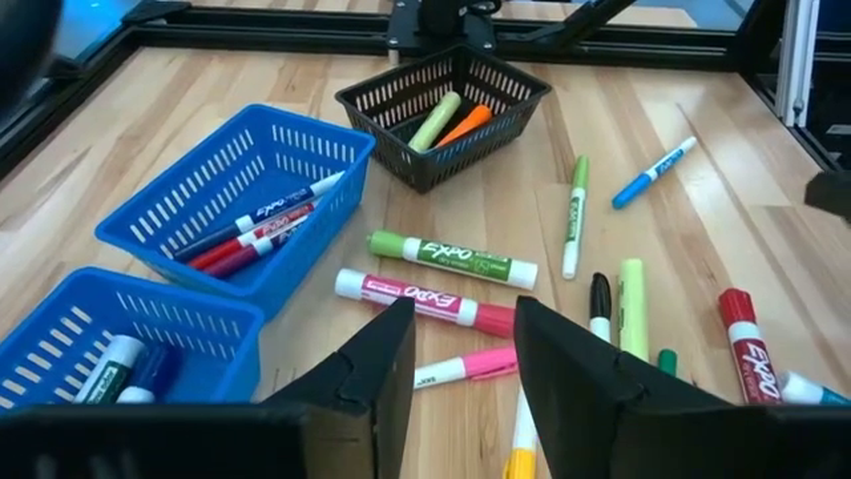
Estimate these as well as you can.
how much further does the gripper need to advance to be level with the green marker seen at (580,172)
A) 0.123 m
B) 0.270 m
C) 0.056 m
B) 0.270 m
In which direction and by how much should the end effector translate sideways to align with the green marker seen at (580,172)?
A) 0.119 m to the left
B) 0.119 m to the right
B) 0.119 m to the right
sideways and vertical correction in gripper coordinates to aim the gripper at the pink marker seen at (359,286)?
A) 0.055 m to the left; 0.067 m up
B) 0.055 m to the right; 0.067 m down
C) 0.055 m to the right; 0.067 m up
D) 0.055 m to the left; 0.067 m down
D) 0.055 m to the left; 0.067 m down
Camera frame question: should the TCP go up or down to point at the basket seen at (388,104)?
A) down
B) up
B) up
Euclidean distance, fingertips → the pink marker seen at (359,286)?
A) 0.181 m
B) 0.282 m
A) 0.181 m
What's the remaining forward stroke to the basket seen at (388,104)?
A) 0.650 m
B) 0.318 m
B) 0.318 m
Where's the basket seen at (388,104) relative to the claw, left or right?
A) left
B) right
A) left
